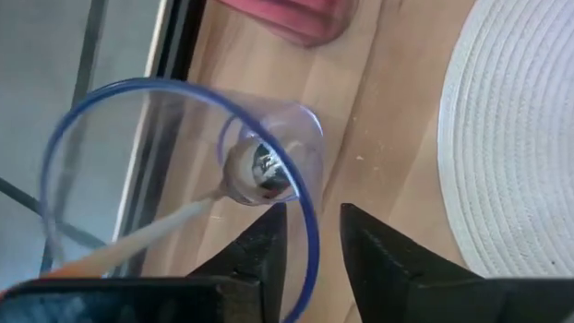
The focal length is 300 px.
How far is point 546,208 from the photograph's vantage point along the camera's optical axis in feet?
0.591

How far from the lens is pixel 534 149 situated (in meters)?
0.179

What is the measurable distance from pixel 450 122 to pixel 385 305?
0.159 metres

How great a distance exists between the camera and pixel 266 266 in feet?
0.207

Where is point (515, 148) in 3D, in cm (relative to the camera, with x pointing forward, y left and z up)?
(18.2, -14.0, 0.8)

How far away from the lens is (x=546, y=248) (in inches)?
7.19

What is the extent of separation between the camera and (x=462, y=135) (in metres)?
0.191

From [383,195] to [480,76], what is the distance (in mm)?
96

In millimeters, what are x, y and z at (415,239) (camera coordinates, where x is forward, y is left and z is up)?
(207, -90, -54)

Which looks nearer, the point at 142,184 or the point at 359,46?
the point at 359,46

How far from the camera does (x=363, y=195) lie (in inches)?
8.44

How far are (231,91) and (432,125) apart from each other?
147 millimetres

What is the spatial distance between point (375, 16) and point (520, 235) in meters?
0.169

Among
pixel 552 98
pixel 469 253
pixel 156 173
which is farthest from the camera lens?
pixel 156 173

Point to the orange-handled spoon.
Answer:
[255,170]

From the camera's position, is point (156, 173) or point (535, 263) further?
point (156, 173)

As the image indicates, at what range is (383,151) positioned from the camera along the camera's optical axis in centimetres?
20.7

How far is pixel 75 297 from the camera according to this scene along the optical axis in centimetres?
3.6
